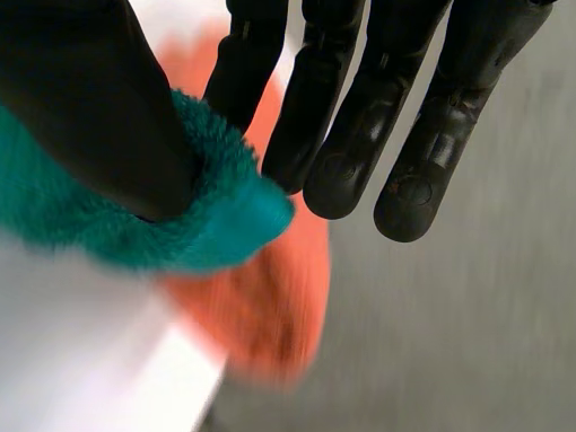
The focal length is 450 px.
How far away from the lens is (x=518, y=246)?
69.2cm

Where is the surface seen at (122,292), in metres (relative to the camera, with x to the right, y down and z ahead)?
(-0.086, 0.040, 0.227)

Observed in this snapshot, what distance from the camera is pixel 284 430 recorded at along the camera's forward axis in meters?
1.073

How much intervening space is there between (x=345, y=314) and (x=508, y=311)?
278 millimetres

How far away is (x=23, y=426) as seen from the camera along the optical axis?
17.4cm

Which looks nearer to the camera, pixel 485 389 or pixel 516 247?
pixel 516 247

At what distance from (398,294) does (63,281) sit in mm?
672

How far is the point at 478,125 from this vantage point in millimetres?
624

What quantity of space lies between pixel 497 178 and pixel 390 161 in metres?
0.152

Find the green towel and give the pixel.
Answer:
(216, 214)

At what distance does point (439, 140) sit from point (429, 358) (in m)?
0.817

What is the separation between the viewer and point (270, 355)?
27.6 cm

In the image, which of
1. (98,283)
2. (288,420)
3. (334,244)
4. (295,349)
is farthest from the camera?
(288,420)

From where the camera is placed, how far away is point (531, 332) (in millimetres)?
758

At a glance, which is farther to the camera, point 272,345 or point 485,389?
point 485,389

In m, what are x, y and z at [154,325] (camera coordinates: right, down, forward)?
(-0.073, 0.060, 0.238)

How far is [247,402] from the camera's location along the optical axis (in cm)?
105.9

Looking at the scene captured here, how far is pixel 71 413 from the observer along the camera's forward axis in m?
0.191
